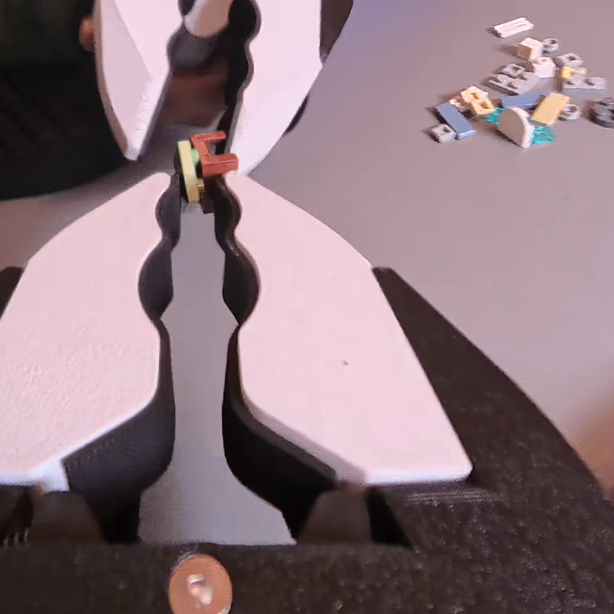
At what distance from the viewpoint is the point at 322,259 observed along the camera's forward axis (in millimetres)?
100

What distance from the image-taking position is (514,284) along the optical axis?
22.3cm

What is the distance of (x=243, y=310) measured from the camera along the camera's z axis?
10.2 cm

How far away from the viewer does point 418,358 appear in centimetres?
8.5

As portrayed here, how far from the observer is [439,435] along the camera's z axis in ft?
0.25

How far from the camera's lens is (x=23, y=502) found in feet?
0.20

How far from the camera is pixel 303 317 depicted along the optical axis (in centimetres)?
8.8

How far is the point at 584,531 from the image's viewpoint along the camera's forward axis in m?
0.07
